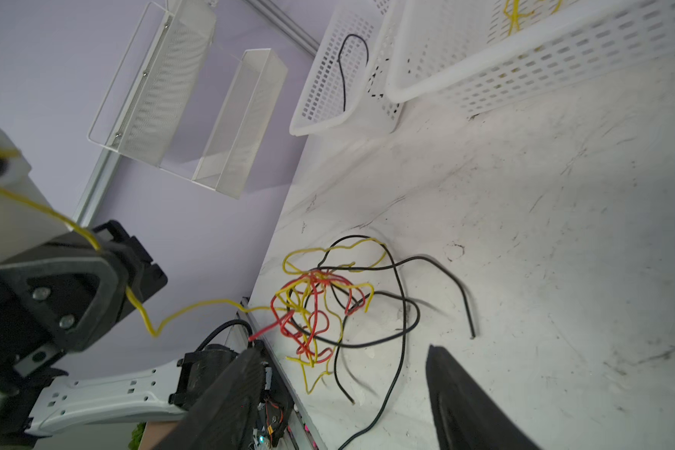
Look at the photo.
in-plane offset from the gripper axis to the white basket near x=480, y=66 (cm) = right: 10.8, then up: 9.3
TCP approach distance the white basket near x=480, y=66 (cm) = 15.5
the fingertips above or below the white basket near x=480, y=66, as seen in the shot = below
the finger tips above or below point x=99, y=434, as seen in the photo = above
